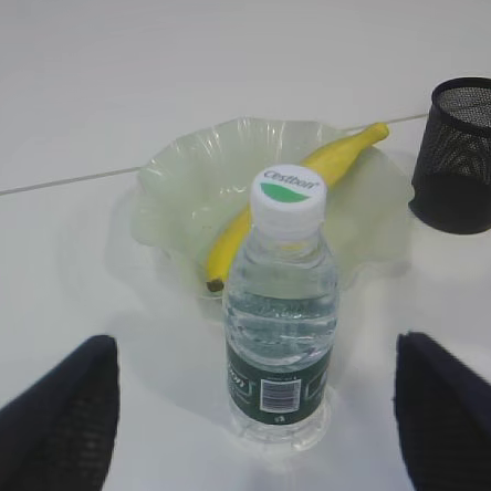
How far is the pen holder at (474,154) from the end effector fingertips? Report lengths in m. -> about 0.350 metres
